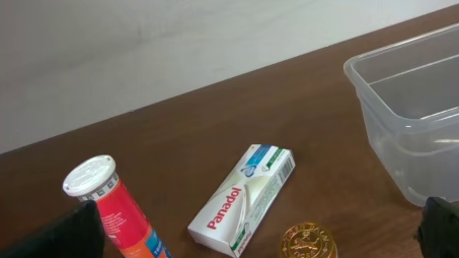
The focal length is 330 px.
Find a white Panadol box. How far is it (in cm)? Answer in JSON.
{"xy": [224, 226], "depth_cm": 28.7}
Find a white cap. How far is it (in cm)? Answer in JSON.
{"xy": [86, 179], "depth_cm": 19.9}
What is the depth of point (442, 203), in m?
0.09
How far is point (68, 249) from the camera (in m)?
0.08
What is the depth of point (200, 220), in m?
0.30
